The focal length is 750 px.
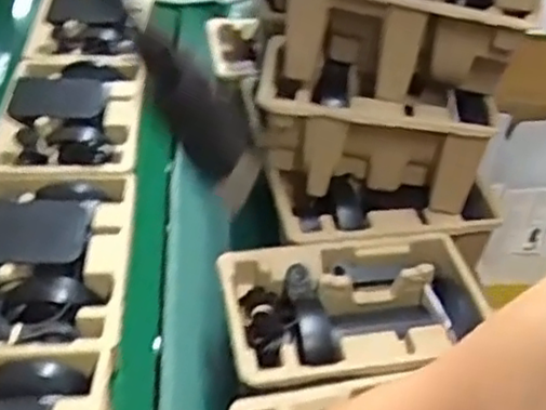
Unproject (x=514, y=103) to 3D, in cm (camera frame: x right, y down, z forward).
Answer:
(57.1, -24.0, 172.8)

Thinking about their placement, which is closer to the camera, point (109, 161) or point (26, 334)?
point (26, 334)

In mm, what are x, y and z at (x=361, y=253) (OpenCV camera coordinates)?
(85, 46, 709)

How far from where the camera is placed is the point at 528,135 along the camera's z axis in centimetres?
175.1

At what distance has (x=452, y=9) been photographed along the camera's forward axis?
2.022ft

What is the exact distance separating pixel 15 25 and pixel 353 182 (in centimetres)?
109.0

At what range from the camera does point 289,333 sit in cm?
62.9

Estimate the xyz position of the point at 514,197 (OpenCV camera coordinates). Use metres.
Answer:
(0.582, -0.018, 1.767)

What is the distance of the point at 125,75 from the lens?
93.1 centimetres

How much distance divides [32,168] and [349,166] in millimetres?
323

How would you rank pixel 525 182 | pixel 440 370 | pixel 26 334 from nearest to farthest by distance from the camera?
pixel 440 370, pixel 26 334, pixel 525 182

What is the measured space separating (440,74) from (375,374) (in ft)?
0.96

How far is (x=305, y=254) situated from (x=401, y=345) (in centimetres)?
12.9

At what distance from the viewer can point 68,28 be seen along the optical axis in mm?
1032

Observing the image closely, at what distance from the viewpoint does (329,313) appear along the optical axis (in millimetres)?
683

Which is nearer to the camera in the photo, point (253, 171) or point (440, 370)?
point (440, 370)

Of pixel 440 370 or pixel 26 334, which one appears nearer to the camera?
pixel 440 370

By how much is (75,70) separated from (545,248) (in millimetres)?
1359

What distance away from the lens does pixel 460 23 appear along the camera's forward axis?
2.071ft

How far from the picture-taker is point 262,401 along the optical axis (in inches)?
22.67

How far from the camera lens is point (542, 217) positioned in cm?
181.4

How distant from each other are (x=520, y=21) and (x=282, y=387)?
0.36 meters

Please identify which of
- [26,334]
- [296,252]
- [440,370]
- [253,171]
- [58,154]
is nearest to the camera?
[440,370]
